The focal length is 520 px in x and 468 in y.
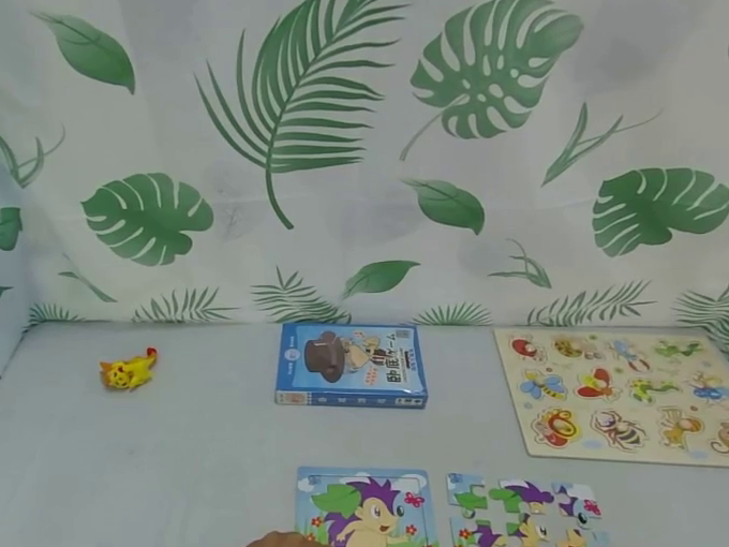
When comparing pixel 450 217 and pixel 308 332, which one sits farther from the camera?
pixel 308 332

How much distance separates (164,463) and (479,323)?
49.0 centimetres

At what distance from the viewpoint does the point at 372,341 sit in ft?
2.318

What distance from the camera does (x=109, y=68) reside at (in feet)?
1.545

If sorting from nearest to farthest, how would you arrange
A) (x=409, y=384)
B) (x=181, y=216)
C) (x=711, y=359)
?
(x=181, y=216) → (x=409, y=384) → (x=711, y=359)

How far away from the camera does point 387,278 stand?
0.718 metres

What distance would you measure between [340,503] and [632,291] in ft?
1.676

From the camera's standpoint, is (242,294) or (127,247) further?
(242,294)

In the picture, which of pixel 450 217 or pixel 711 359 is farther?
pixel 711 359

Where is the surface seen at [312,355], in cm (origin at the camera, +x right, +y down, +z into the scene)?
(-6.9, 12.1, 68.0)

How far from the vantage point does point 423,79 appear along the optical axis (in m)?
0.497

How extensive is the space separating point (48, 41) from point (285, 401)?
1.593ft

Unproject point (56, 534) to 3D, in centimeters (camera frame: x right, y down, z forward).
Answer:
(-31.9, 30.0, 48.1)

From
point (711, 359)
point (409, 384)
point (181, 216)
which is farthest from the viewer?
point (711, 359)

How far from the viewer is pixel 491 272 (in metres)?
0.706

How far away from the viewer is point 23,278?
658 mm

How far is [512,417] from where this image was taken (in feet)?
2.169

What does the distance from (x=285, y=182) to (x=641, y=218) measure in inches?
16.54

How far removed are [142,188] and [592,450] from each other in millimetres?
621

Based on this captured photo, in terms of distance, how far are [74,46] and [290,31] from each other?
19.1cm

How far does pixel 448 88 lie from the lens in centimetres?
50.2

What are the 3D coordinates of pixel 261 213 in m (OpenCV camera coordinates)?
(-0.126, -0.080, 0.625)

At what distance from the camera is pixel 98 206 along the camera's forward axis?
560mm
